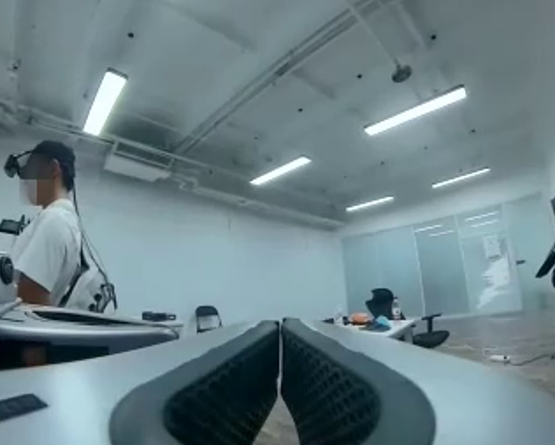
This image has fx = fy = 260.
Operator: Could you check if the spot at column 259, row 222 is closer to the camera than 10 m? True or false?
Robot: True.
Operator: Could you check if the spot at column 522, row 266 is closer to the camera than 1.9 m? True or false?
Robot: False.
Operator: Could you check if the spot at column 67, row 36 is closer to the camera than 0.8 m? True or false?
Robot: False.
